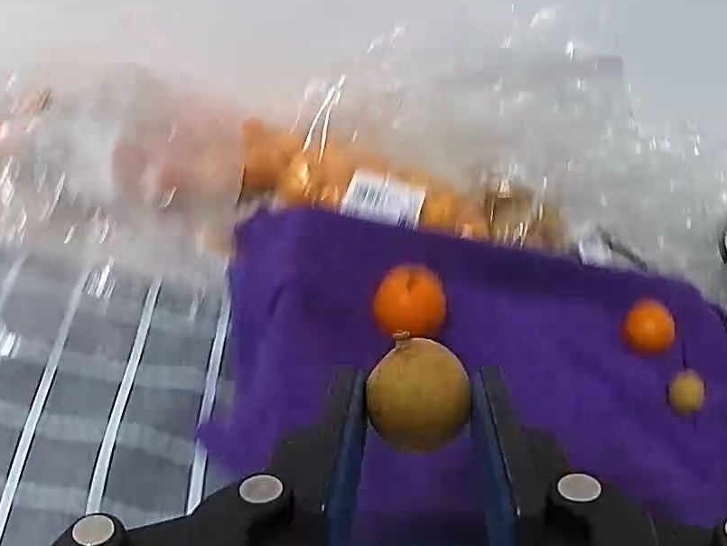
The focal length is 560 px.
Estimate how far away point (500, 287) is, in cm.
38.8
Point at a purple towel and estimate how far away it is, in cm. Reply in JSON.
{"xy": [543, 317], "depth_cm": 38.4}
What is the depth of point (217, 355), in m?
0.27
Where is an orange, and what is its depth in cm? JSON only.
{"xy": [407, 297], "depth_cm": 31.1}
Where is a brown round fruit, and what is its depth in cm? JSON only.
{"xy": [417, 390], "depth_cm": 11.1}
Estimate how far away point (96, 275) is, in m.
0.28
